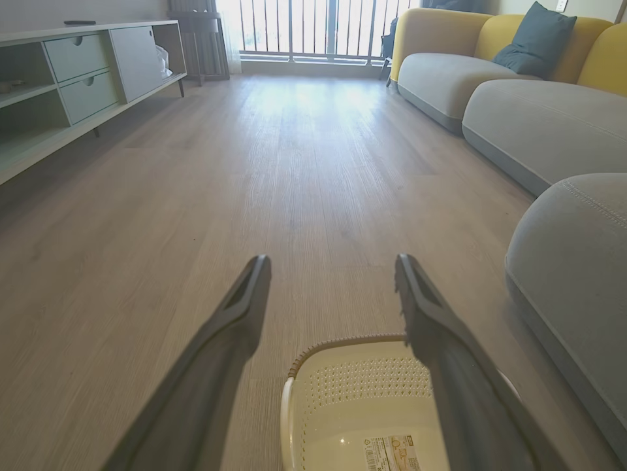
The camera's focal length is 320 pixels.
<question>Tell me the distance between the camera and the point at [240, 85]. A rough figure will do.</question>
<answer>280 cm</answer>
<question>How far is the point at [75, 169] from me, looking through this camera? A rough figure will do.</question>
<answer>138 cm</answer>
<question>Which is closer to where the photo was taken from, the point at [280, 178] or the point at [528, 311]?</question>
<answer>The point at [528, 311]</answer>
<question>Camera distance of the point at [51, 340]? A rough figure will do.</question>
<answer>69 cm</answer>
<question>Of the point at [178, 67] and the point at [7, 38], which has the smaller depth?</question>
<answer>The point at [7, 38]</answer>
<question>If you stretched a string from the point at [75, 169] straight to the point at [240, 85], how long would it be? A rough figure will do.</question>
<answer>178 cm</answer>
